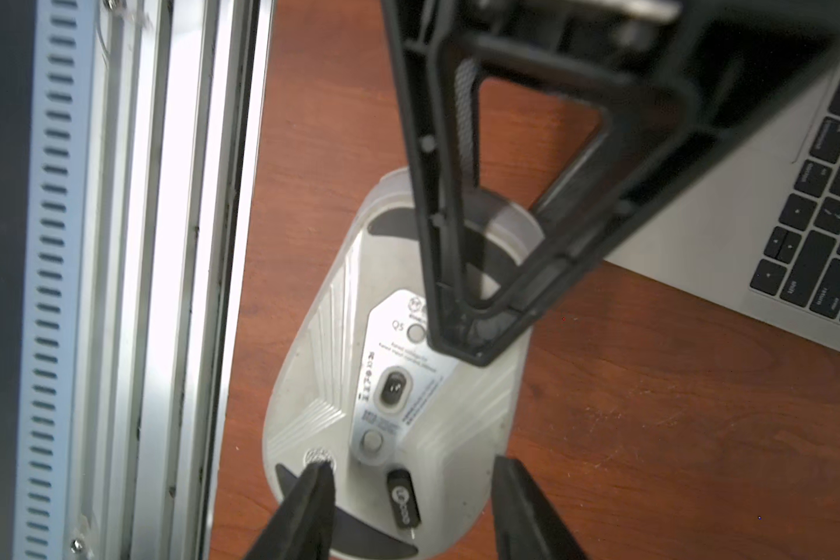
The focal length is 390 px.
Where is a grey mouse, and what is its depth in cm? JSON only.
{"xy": [311, 390], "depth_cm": 10.1}
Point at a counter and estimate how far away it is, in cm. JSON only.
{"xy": [692, 462], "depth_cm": 26.1}
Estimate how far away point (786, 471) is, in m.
0.258
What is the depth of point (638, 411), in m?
0.259
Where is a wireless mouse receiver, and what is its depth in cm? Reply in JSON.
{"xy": [404, 503], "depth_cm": 10.0}
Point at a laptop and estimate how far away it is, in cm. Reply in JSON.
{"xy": [723, 257], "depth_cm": 23.6}
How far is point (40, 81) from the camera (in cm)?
24.8
